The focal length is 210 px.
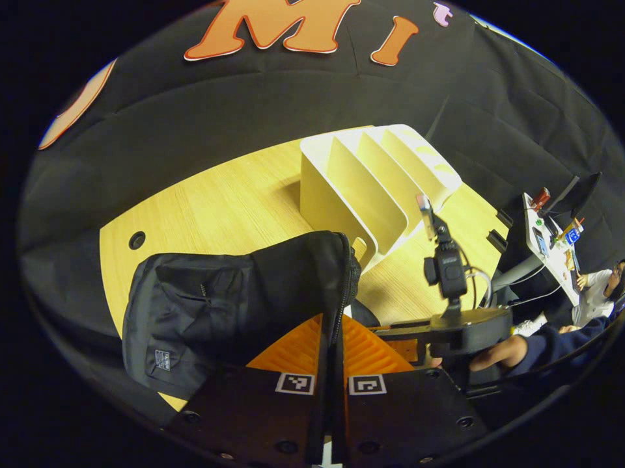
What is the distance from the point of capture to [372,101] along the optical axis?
1.855ft

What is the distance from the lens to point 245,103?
474 millimetres

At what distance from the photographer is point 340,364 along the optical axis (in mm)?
77

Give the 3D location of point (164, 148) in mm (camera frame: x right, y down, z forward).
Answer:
(-445, -287, 451)

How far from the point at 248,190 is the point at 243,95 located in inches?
12.87

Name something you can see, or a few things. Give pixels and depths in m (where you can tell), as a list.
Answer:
- seated person [600, 292]
- wooden table [226, 202]: 0.497 m
- white bookshelf [370, 182]
- black schoolbag [208, 312]
- cluttered desk [552, 242]

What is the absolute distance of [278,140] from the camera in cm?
66.1

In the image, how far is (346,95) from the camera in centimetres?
54.6

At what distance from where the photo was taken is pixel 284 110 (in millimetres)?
566

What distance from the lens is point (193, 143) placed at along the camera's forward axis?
19.84 inches

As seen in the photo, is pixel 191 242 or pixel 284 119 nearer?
pixel 191 242

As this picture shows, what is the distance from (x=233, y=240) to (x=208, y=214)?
127mm

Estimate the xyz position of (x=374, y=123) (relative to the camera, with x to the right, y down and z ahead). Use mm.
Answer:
(230, -493, 677)

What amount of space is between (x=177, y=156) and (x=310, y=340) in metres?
0.68

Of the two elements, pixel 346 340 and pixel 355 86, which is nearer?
pixel 346 340

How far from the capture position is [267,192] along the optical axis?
512 millimetres

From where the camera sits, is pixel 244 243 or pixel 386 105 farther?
pixel 386 105

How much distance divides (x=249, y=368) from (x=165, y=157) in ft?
2.23
